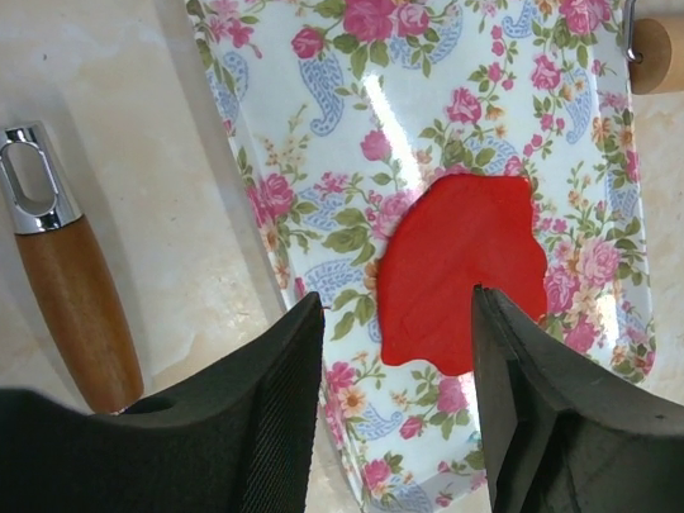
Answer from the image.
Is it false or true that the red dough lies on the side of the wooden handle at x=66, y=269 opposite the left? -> true
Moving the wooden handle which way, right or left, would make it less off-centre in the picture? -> right
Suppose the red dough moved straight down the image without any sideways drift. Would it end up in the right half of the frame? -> yes
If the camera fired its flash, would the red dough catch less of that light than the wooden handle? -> yes
